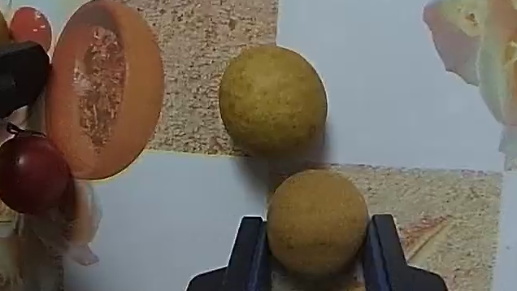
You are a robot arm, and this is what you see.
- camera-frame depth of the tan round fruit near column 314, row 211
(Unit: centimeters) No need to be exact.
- Around 11cm.
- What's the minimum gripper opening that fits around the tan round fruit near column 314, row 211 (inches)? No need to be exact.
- It's about 1in across.
